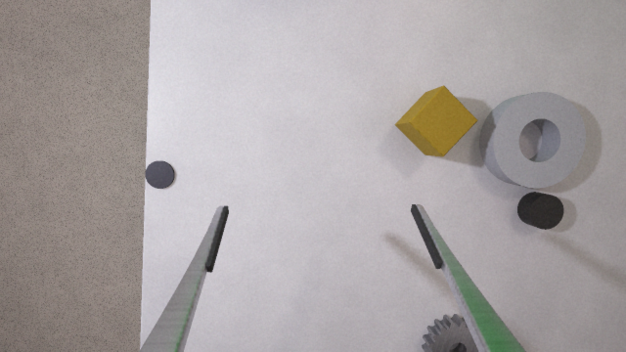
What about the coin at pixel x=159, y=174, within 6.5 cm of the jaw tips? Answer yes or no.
no
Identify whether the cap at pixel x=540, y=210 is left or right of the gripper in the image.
right
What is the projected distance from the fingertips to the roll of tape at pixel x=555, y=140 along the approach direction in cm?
8.9
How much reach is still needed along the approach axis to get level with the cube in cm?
7.4
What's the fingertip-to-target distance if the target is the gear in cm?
18.0
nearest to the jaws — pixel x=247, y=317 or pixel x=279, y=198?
pixel x=279, y=198
